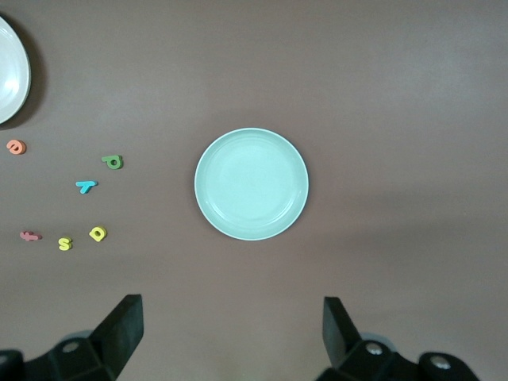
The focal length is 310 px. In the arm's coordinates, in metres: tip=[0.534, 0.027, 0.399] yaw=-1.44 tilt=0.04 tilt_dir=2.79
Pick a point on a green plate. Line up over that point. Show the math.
Green plate: at (251, 184)
Going straight down, the gripper lands at: (252, 190)
Error right in the picture ≈ -0.002 m
Error up in the picture ≈ 0.011 m
Picture right, in the arm's axes = (cos(yaw), sin(yaw)) = (cos(-1.44), sin(-1.44)) = (0.130, -0.991)
Picture up, in the arm's axes = (-sin(yaw), cos(yaw)) = (0.991, 0.130)
Move = error right · picture right + error up · picture up = -0.002 · (0.130, -0.991) + 0.011 · (0.991, 0.130) = (0.011, 0.003) m
Goal = tip + move = (0.534, 0.027) + (0.011, 0.003) = (0.545, 0.030) m
Distance to move = √(0.011² + 0.003²) = 0.011 m
Lined up before moving (within 0.02 m)? 0.011 < 0.02, so yes
